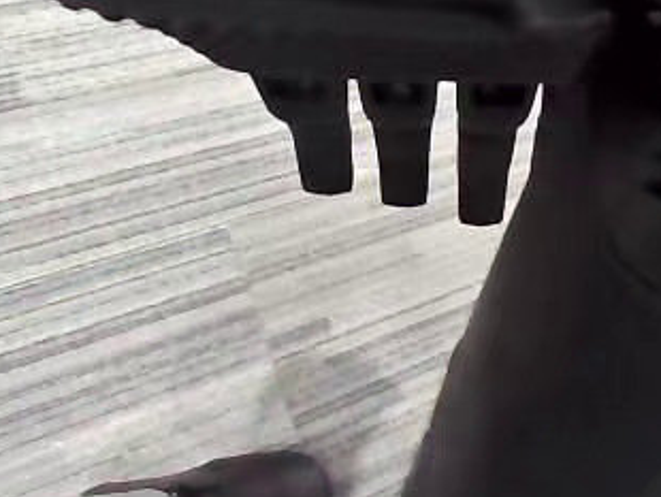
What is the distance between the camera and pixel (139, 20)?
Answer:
About 0.064 metres
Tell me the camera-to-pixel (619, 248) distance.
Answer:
About 0.061 metres
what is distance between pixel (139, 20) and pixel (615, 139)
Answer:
About 0.045 metres
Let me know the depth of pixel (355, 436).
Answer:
About 0.612 metres
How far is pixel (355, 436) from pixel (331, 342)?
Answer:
About 0.090 metres
